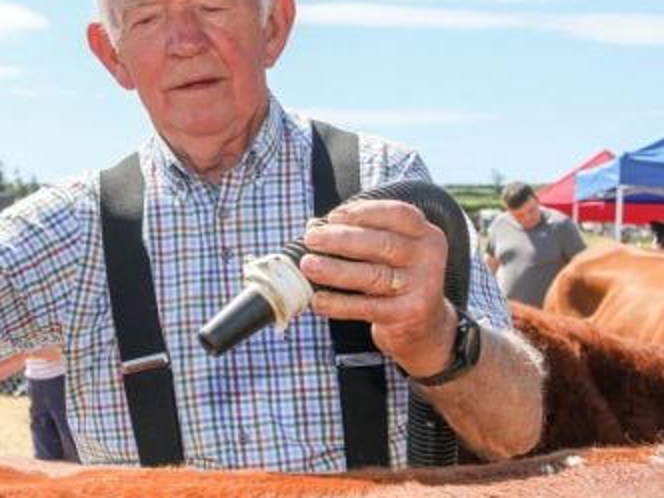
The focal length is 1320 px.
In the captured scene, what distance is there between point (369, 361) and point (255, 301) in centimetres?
76

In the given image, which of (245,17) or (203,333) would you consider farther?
(245,17)

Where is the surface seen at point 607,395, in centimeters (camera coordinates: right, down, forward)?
(93, 50, 462)

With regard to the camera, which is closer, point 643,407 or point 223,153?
point 223,153

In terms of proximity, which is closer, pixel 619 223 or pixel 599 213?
pixel 619 223

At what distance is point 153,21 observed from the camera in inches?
105

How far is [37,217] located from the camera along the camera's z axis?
2.64 meters

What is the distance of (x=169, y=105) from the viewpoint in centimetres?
269

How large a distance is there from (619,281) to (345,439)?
7.66 metres

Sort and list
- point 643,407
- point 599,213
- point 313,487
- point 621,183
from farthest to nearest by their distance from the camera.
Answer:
point 599,213, point 621,183, point 643,407, point 313,487

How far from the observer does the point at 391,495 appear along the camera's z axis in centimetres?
158

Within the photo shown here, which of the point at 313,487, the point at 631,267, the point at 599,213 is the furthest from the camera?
the point at 599,213

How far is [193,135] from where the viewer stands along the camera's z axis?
2695 mm

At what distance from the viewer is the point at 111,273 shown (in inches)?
102

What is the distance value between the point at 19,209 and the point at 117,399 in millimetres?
436

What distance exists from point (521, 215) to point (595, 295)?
69.8 inches

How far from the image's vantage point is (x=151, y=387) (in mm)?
2521

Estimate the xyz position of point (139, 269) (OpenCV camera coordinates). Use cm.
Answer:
(-38, 4, 258)

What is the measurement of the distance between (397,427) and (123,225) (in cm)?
67

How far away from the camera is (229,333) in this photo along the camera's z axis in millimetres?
1755

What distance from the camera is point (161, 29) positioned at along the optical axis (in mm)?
2665

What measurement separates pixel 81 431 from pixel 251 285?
3.34 ft

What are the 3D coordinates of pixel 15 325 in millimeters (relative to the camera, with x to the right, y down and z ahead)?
(-654, 157, 2676)
